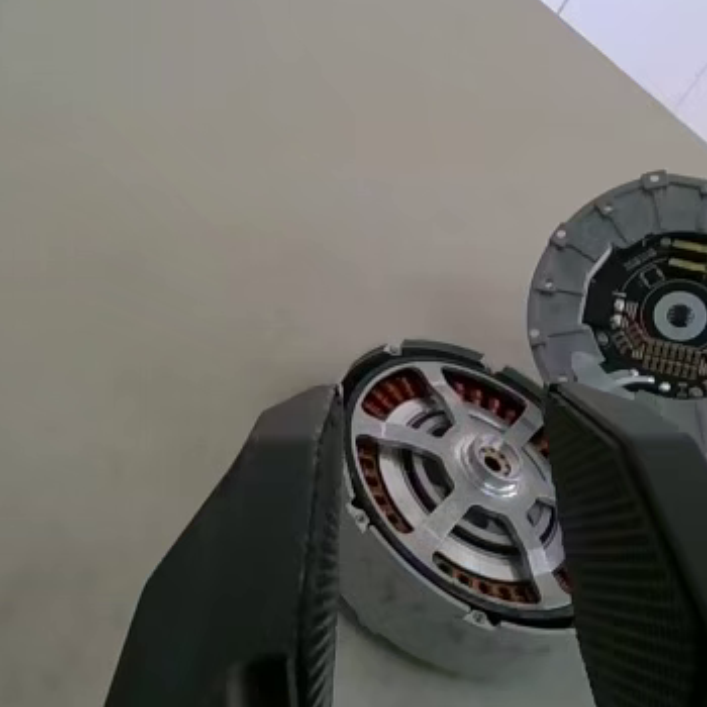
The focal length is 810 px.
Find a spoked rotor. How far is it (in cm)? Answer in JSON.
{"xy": [467, 481], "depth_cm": 20.1}
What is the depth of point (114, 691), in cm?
6.1
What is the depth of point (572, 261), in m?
0.234
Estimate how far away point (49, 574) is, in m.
0.166
